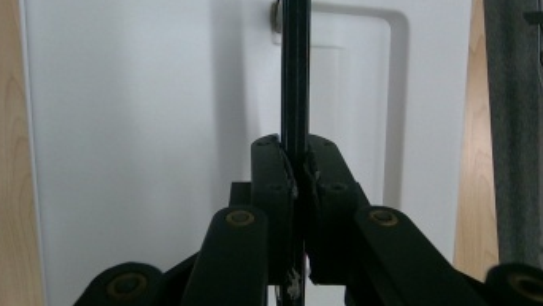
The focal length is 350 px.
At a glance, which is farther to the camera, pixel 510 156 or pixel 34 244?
pixel 510 156

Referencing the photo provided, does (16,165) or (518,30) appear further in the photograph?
(518,30)

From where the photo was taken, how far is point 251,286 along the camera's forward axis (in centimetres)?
5.5

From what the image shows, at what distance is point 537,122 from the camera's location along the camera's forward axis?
1.284 meters

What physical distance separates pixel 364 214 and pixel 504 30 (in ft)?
4.745

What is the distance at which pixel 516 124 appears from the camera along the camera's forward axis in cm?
125.1

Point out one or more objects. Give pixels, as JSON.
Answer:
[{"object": "thin black handle", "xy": [292, 59]}]

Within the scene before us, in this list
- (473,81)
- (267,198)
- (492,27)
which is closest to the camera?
(267,198)

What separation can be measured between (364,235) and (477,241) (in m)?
0.421

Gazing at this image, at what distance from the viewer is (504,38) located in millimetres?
1206

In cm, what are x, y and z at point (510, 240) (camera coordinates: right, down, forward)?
(87.4, 32.0, 128.3)

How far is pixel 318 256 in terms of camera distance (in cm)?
7.9

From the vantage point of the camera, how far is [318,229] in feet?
0.257

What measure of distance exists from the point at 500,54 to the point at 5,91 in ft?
4.635

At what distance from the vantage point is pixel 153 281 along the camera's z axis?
0.057 meters

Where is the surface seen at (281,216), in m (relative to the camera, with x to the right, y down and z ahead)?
(0.002, 0.014, 0.078)

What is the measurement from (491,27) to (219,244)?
142.8 cm

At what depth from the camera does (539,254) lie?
4.393 ft
